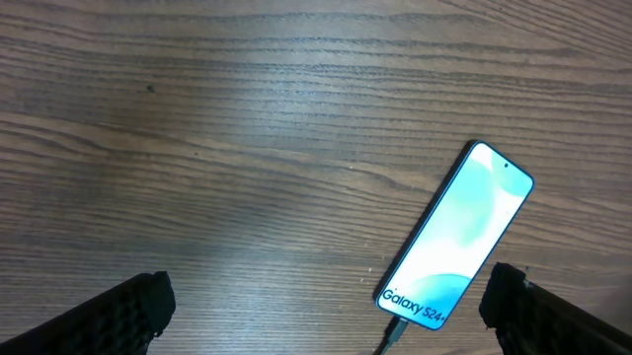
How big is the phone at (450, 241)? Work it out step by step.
Actual span ≈ 15.5 cm
Endpoints: (401, 317), (505, 158)
Span in the image = √((505 - 401)² + (317 - 158)²) = 190 px
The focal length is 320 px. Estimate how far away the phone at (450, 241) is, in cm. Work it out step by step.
Depth = focal length · actual span / span in the image = 320 · 15.5 / 190 = 26.1 cm
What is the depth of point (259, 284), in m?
0.238
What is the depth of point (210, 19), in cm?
18.9
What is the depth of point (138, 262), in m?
0.213
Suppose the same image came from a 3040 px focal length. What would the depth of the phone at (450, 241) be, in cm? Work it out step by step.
Depth = focal length · actual span / span in the image = 3040 · 15.5 / 190 = 248.0 cm
